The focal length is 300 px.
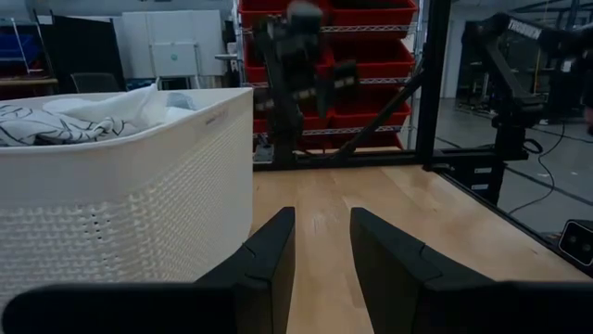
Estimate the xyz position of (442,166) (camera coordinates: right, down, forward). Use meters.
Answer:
(0.362, -0.008, 0.753)

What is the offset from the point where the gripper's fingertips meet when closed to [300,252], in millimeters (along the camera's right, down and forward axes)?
(-8, 97, 309)

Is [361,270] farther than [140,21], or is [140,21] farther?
[140,21]

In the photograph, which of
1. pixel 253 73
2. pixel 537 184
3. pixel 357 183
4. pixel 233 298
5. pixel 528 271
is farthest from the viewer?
pixel 537 184

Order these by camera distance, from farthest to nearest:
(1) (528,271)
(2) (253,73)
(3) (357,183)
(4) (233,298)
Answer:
(2) (253,73) → (3) (357,183) → (1) (528,271) → (4) (233,298)

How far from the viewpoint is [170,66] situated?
144.27 inches

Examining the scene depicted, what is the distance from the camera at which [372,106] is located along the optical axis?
2.135 metres

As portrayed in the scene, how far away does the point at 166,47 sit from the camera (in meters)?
3.597

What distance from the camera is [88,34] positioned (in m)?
2.707

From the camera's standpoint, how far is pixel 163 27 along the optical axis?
11.571 feet

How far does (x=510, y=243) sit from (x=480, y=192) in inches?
16.60

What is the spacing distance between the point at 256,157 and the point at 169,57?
3.463 meters

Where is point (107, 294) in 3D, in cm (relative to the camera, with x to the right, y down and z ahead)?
(-2.3, 1.5, 3.5)

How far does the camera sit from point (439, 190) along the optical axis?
616 millimetres

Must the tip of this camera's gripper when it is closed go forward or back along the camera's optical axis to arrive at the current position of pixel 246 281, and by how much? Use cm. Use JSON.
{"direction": "back", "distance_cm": 5.2}

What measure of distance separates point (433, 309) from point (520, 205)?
9.122ft

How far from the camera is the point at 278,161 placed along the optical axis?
755mm

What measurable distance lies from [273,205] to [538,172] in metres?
3.334

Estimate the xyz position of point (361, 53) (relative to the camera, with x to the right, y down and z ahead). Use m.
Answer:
(0.431, -0.796, 2.048)

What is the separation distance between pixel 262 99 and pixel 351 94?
6.04 inches

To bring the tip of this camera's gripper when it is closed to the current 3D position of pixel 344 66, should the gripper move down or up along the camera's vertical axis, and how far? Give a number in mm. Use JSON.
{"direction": "up", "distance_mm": 186}

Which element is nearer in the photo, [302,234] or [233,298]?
[233,298]

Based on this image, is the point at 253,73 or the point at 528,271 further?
the point at 253,73

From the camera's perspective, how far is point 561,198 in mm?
2358

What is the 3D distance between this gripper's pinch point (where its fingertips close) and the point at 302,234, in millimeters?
367

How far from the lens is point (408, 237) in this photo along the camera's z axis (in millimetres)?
81

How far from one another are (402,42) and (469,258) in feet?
6.620
